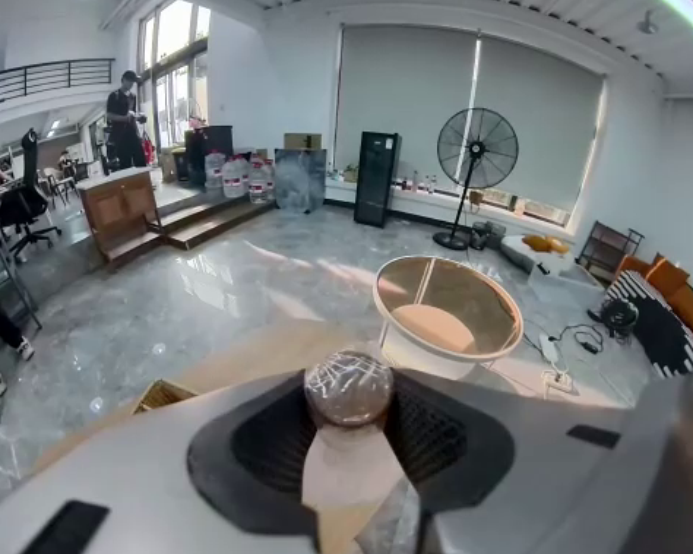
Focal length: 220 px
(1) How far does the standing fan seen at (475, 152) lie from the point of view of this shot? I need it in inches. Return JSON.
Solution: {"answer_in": 72.5}
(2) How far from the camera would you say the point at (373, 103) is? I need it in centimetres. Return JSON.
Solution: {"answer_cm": 245.5}
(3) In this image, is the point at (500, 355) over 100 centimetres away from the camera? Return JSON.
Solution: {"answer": false}
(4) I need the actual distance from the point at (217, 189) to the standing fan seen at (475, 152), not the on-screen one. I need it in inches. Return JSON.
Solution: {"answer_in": 128.9}
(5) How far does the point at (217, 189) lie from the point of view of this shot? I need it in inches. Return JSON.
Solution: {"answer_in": 106.6}
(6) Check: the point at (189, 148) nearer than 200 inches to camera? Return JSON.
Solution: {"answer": true}
